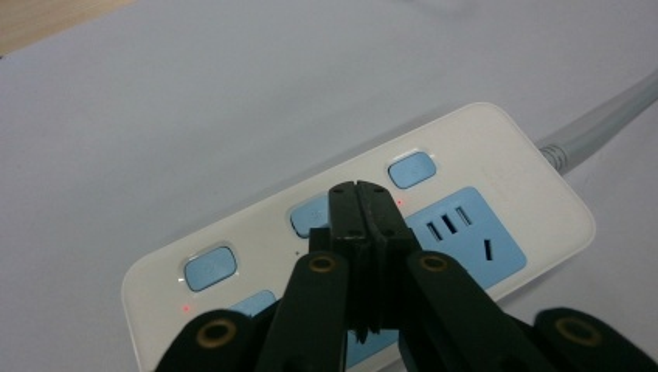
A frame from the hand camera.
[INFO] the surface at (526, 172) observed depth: 13 cm.
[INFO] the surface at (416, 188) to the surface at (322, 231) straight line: 5 cm.
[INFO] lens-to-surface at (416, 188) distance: 13 cm.
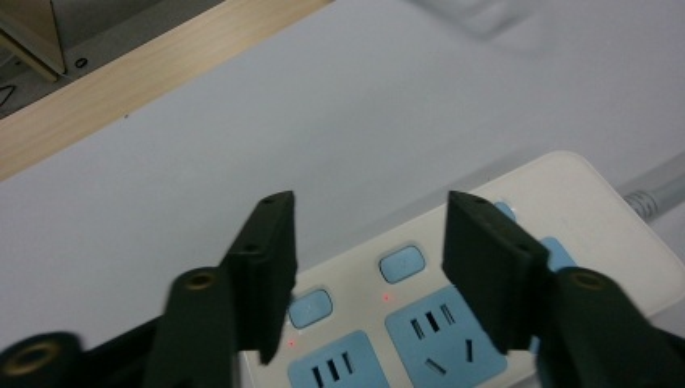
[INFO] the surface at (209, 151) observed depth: 23 cm.
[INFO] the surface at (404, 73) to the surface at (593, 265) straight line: 15 cm.
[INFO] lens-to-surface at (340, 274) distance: 15 cm.
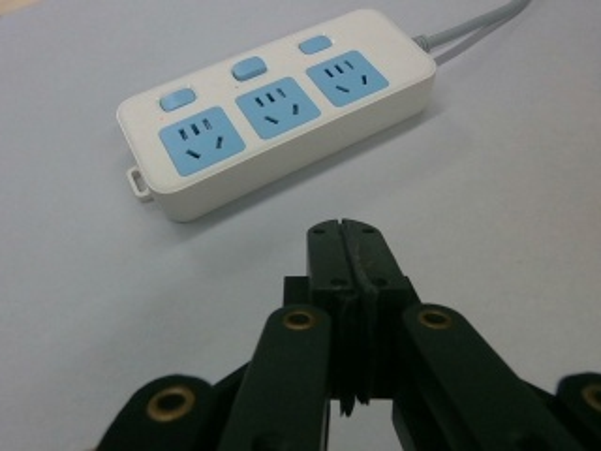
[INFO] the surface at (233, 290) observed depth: 19 cm.
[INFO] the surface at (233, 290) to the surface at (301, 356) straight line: 14 cm.
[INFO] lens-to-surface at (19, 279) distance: 20 cm.
